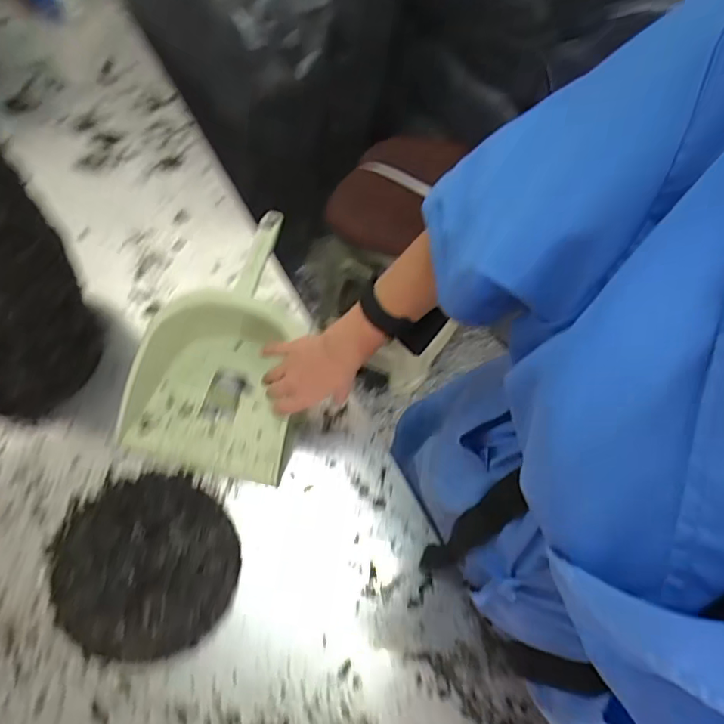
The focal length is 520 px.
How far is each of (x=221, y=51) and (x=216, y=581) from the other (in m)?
1.000

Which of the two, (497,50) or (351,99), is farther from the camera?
(351,99)

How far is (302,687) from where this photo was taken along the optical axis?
58.2cm

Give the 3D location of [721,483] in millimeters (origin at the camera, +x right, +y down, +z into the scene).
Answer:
(142, 48, 208)

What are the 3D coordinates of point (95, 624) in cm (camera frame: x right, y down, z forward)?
(-29.2, 28.8, 57.4)

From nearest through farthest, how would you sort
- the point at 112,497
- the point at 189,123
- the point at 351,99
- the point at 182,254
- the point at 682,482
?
the point at 682,482 → the point at 112,497 → the point at 182,254 → the point at 189,123 → the point at 351,99

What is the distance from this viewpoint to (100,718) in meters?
0.566

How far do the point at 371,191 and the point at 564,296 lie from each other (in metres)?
0.901

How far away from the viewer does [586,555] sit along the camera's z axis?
0.275m

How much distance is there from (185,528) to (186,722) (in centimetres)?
20.0

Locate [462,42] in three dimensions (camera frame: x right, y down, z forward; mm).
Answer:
(198, -633, 1039)

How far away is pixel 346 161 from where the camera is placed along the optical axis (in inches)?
53.42

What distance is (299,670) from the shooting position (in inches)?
23.17

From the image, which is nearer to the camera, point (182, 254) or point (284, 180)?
point (182, 254)

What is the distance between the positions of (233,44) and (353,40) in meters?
0.247

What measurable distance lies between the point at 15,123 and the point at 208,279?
50.8cm

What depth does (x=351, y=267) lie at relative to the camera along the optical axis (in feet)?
3.824

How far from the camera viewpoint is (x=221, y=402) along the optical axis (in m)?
0.730

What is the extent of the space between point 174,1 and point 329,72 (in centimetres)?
33.5

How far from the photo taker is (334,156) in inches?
52.85

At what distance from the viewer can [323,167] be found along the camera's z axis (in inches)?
53.55

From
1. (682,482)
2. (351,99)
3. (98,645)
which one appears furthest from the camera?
(351,99)

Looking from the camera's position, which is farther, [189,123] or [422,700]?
[189,123]
